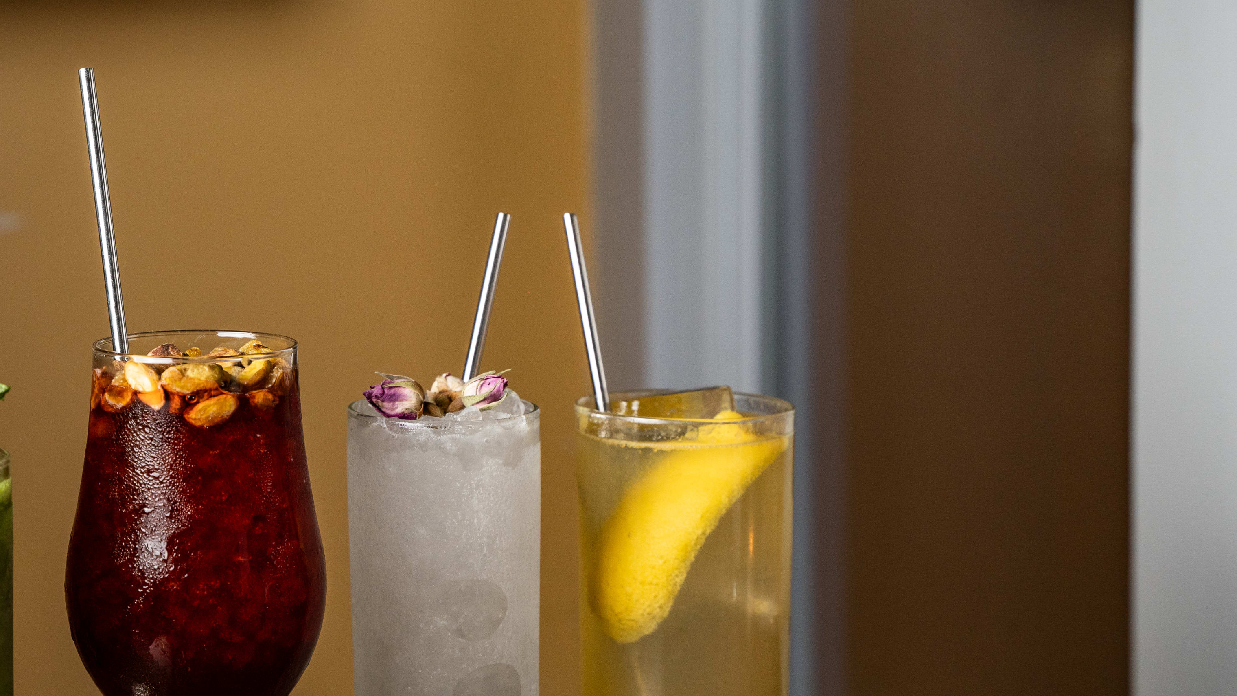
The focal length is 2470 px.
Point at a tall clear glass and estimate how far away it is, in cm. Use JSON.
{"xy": [196, 603], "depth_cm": 71.9}
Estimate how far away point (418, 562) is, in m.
0.759
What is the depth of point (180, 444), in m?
0.714
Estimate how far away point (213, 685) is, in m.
0.727
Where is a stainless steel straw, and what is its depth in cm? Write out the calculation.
Pixel: (104, 211)
Edges: (85, 67), (123, 352)
Size in the image = sqrt((123 - 85)^2 + (352 - 67)^2) = 288 px
True size ≈ 8.6 cm
Depth = focal length * true size / size in the image = 2470 * 8.6 / 288 = 73.8 cm
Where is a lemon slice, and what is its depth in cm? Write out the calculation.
Pixel: (673, 522)
Edges: (604, 622), (742, 416)
Size in the image = sqrt((742 - 604)^2 + (622 - 416)^2) = 248 px
True size ≈ 7.8 cm
Depth = focal length * true size / size in the image = 2470 * 7.8 / 248 = 77.7 cm
